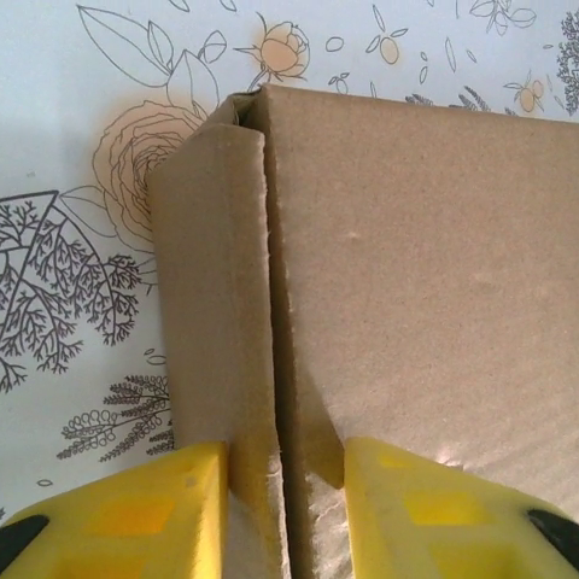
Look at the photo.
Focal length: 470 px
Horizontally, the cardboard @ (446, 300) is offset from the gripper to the right.
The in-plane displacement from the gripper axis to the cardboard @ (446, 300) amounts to 3.8 centimetres right and 2.1 centimetres up.
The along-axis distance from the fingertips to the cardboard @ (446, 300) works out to 2.9 centimetres.
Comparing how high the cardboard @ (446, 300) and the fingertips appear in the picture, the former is higher.
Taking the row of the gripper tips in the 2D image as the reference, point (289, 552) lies below it.
